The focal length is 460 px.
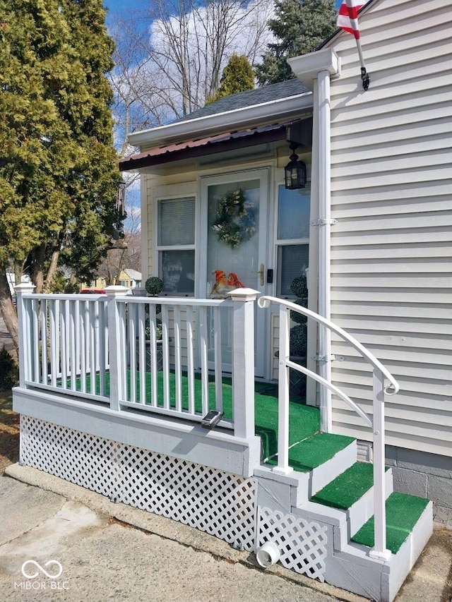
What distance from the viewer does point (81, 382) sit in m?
3.86

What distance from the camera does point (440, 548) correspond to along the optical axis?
2914 mm

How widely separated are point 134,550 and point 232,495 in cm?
71

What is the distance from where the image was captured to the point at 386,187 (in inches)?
135

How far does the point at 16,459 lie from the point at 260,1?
1869cm

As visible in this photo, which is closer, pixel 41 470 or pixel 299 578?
pixel 299 578

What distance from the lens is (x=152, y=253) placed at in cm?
562

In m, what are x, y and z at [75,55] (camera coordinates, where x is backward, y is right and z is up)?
(-5.97, -1.97, 3.21)

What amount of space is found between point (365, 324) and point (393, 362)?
351mm

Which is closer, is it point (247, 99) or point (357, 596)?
point (357, 596)

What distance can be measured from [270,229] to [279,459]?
2.57 meters

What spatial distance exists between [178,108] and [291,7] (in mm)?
5394

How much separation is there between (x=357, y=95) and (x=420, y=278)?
4.91ft

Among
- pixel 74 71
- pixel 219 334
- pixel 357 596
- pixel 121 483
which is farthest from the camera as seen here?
pixel 74 71

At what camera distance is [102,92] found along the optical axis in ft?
21.8

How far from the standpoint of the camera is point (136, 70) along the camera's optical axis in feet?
58.3

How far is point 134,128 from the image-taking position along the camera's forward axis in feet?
59.3

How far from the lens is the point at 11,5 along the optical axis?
5.46 meters

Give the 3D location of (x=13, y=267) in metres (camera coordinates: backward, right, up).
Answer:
(-6.91, -3.22, 0.50)

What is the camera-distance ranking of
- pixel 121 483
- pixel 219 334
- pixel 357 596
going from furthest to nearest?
1. pixel 121 483
2. pixel 219 334
3. pixel 357 596

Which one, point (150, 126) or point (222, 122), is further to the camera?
point (150, 126)

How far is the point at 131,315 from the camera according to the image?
3508 mm

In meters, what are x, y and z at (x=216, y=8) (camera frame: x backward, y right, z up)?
(-17.28, -0.36, 11.09)
